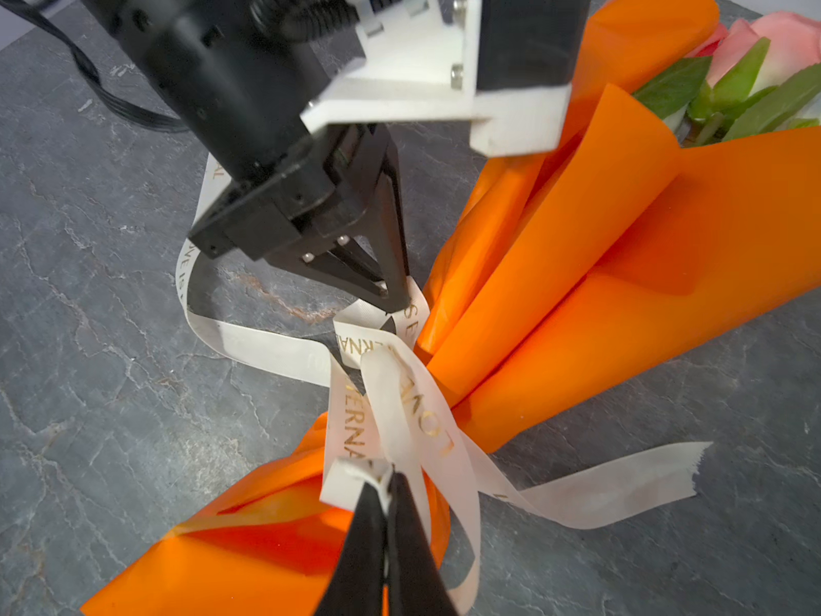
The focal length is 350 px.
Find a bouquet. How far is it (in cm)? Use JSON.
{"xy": [611, 225], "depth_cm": 14.4}
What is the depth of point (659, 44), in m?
0.169
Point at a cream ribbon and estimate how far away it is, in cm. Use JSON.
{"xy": [619, 493], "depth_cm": 19.3}
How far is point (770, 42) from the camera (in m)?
0.191
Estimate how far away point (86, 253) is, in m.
0.290
